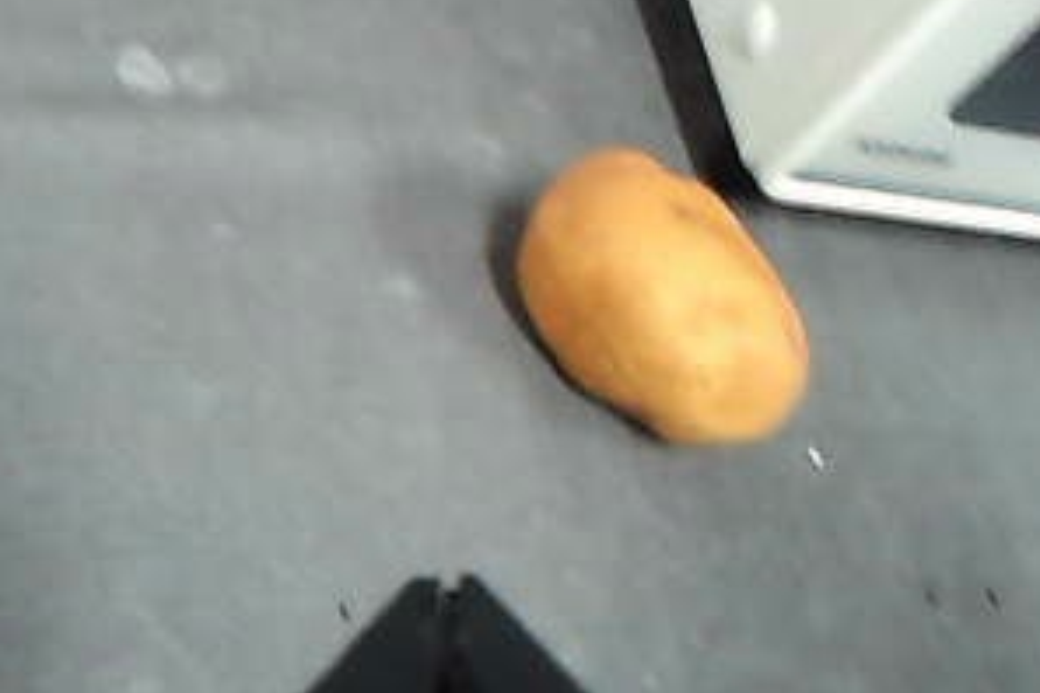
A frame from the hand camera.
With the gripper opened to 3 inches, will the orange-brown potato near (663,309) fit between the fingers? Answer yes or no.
Yes
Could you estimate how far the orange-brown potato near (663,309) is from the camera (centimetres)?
42.7
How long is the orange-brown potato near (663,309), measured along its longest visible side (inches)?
3.7
